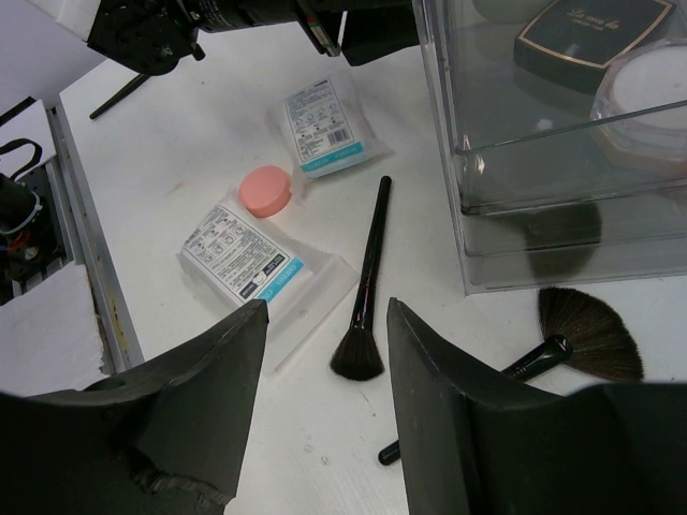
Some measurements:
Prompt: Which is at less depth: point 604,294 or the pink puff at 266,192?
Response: Point 604,294

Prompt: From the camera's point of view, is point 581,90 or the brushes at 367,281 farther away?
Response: The brushes at 367,281

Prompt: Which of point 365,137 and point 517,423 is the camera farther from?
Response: Point 365,137

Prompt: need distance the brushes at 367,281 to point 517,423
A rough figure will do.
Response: 31 centimeters

